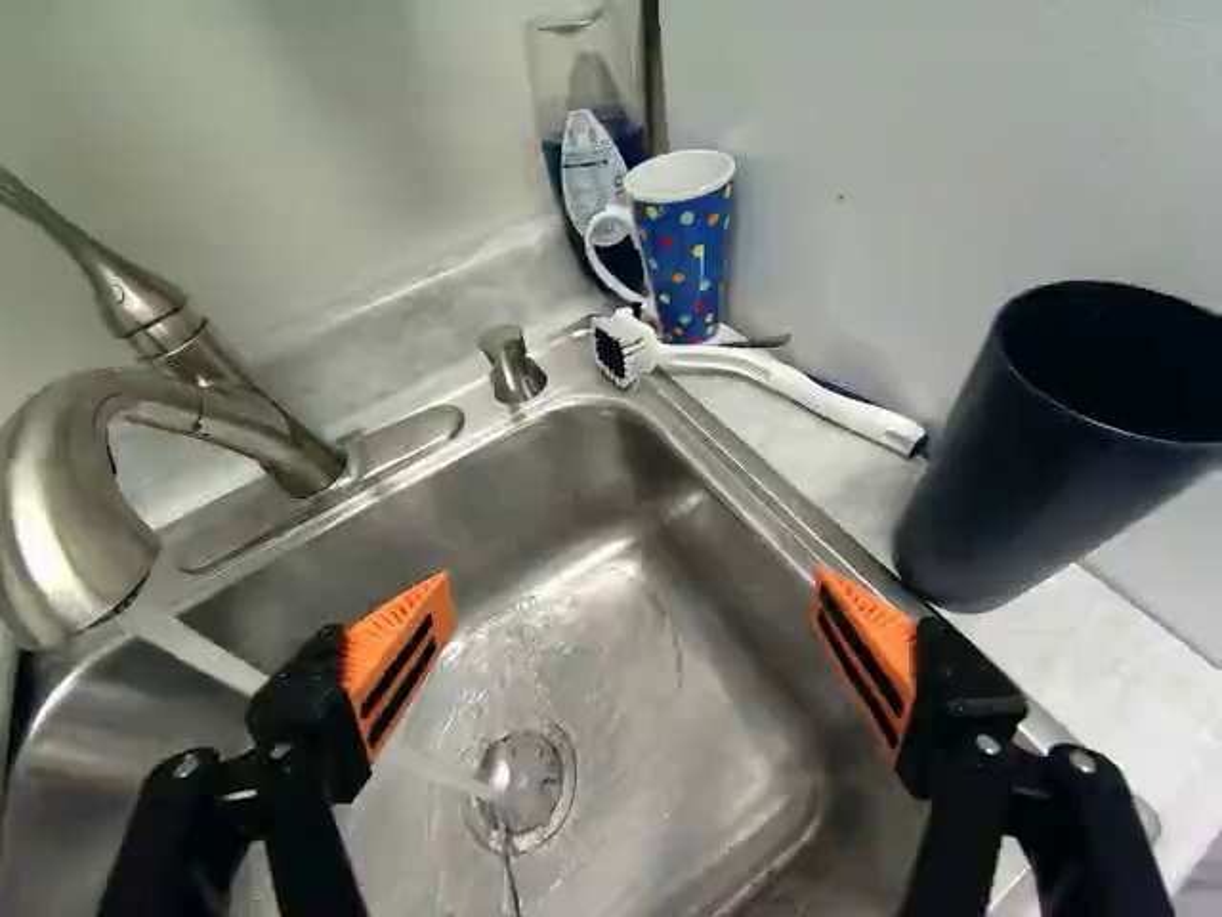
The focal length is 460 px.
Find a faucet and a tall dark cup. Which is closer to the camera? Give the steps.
Faucet: pixel (146, 310), depth ≈ 26.8 cm
Tall dark cup: pixel (1083, 421), depth ≈ 14.6 cm
Compare the depths: 14.6 < 26.8
Closer to the camera: tall dark cup
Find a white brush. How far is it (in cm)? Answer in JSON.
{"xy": [631, 352], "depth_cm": 39.6}
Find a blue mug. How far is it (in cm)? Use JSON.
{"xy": [680, 266], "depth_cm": 37.9}
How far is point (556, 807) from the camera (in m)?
0.423
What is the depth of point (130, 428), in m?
0.371
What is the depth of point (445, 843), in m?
0.417
